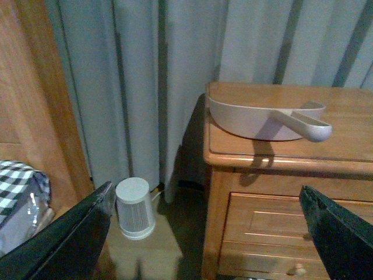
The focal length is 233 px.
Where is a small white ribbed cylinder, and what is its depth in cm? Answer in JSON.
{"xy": [135, 207], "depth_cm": 76.0}
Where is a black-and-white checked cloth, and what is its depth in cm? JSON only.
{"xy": [18, 181], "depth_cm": 31.2}
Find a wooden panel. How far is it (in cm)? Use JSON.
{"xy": [28, 87], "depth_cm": 29.2}
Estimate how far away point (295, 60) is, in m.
0.678
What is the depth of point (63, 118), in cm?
35.4
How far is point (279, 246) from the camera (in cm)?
51.6
